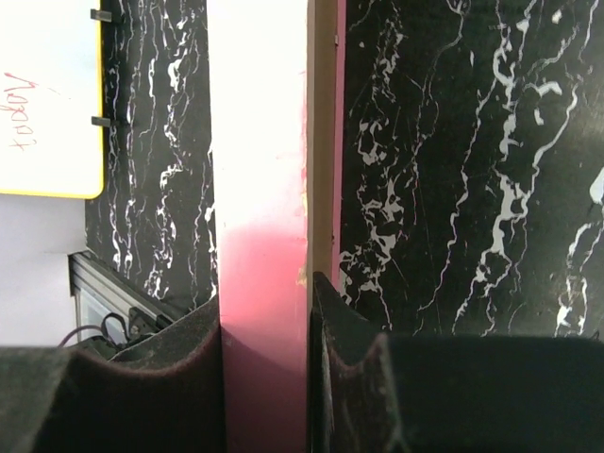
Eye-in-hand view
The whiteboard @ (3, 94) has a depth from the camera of 23.3 inches.
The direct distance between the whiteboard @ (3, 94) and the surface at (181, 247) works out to 13.5 inches.
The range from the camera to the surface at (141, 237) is 26.3 inches.
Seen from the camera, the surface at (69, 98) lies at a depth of 24.3 inches.
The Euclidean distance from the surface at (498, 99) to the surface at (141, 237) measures 21.9 inches.
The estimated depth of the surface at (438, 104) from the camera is 13.6 inches.
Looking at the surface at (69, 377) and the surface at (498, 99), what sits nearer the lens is the surface at (69, 377).
